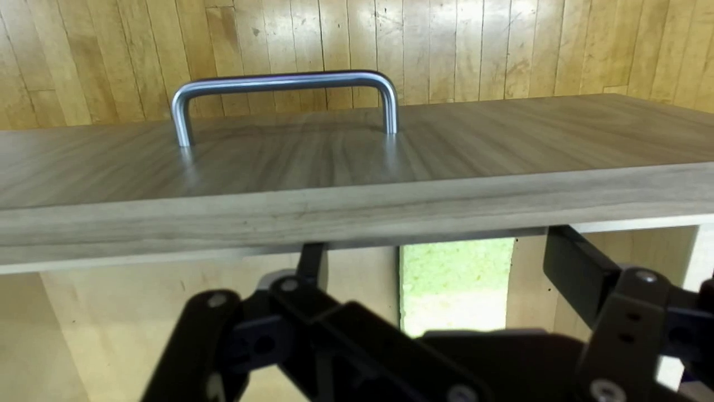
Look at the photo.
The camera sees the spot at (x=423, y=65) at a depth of 35.5 in.
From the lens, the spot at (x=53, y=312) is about 10.6 in away.
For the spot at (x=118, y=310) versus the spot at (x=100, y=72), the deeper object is the spot at (x=100, y=72).
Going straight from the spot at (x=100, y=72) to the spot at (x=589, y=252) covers 39.7 in.
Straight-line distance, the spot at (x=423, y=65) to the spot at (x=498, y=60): 6.6 in.
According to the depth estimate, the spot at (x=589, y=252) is 5.1 in from the camera.
